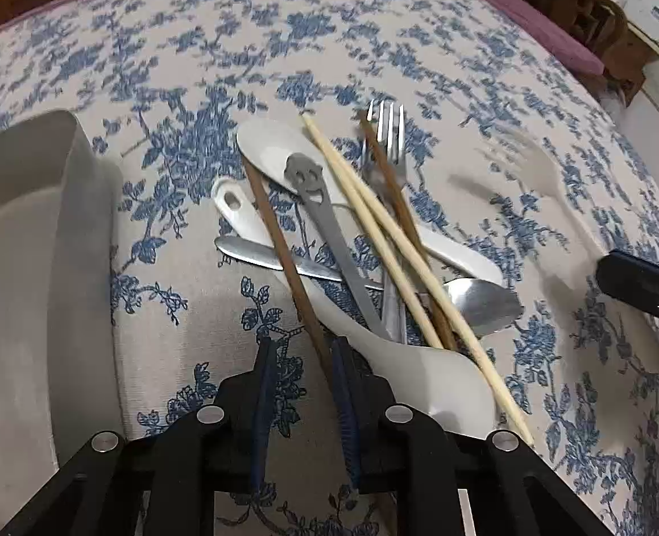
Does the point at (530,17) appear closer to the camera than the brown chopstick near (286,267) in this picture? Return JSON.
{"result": false}
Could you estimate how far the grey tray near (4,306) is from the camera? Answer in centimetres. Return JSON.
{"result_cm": 12.3}
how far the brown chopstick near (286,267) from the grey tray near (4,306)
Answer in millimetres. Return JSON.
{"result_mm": 154}
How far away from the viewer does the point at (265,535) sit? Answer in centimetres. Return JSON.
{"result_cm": 10.6}
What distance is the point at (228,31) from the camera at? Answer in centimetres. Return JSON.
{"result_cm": 25.7}
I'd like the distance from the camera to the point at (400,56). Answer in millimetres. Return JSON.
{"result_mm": 265}
